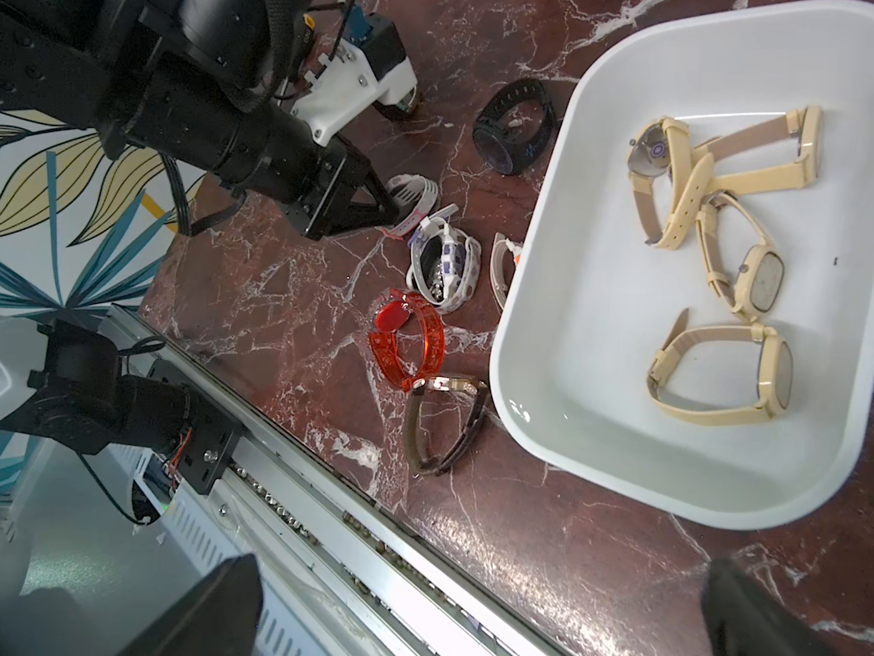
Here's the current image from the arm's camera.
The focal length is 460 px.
1. Where is the black watch at (x=508, y=152) relative to my fingertips, in my own frame?
Right: 25 millimeters, then up: 39 millimeters, then forward: 301 millimeters.
2. The gripper needs to line up with the beige watch at (x=775, y=353); what side-to-side move does that take?
Right: 146 millimeters.
